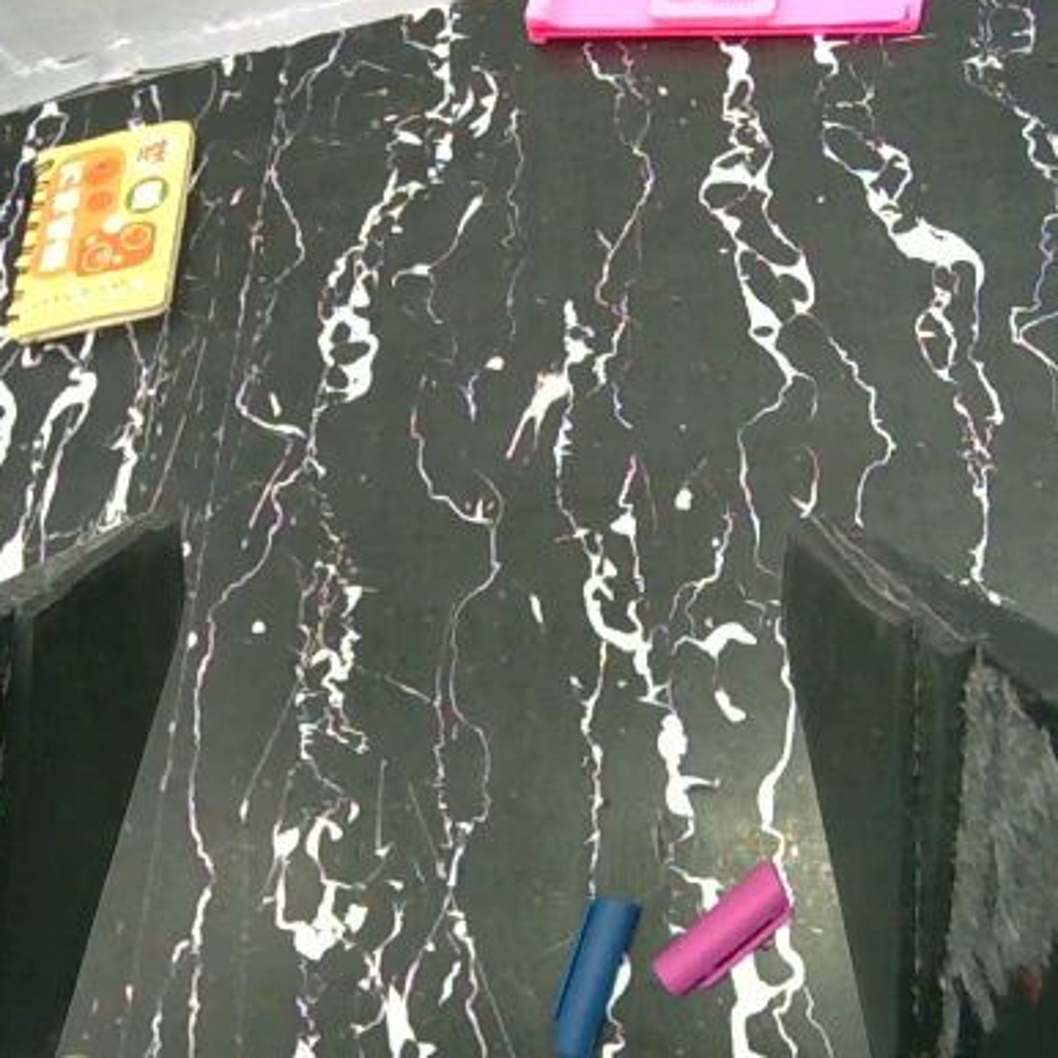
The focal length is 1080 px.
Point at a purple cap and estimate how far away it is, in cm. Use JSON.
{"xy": [722, 927], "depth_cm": 28.4}
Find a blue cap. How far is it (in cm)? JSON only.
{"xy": [596, 971], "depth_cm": 28.8}
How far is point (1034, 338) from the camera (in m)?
0.340
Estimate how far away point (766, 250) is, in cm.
38.4
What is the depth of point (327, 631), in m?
0.369
